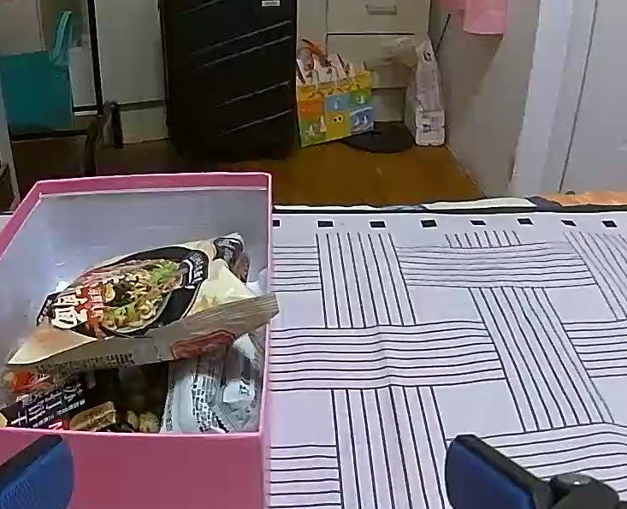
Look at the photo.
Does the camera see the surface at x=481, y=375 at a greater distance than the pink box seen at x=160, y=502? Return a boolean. True
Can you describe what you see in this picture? A pink box filled with packaged food sits on a white cloth with black line patterns, with a black suitcase, a colorful bag and other household items on and around a brown floor behind it.
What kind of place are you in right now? I'm in an indoor room that looks like part of a home.
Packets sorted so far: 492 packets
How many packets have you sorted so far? 492 packets
